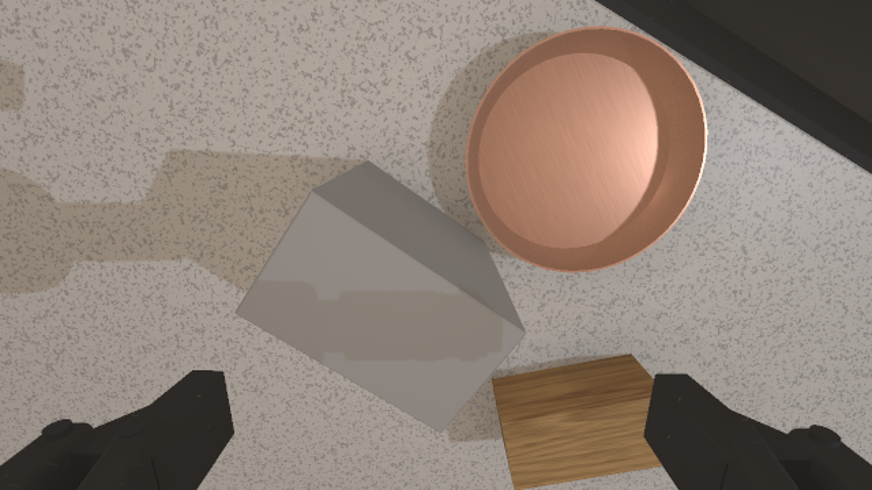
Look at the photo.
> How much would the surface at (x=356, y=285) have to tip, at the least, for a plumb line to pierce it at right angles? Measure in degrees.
0 deg
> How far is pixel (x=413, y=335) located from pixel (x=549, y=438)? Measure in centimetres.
16.1 centimeters
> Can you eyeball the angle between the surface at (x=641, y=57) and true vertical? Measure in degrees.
29 deg
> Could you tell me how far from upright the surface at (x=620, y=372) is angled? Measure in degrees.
0 deg
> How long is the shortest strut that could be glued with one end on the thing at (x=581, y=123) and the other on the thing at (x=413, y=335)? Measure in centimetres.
0.8 centimeters
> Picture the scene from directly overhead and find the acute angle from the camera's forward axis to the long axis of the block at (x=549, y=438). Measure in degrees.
80 deg
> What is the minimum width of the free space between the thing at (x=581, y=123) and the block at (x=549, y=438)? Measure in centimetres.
7.9 centimeters
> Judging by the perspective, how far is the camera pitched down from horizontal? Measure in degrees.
74 deg
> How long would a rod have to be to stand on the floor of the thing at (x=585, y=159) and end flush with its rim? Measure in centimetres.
2.0 centimeters
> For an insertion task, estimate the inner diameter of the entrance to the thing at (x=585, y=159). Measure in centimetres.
13.2 centimeters
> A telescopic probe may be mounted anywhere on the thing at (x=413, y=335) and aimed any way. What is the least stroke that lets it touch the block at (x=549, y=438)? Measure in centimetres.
7.2 centimeters
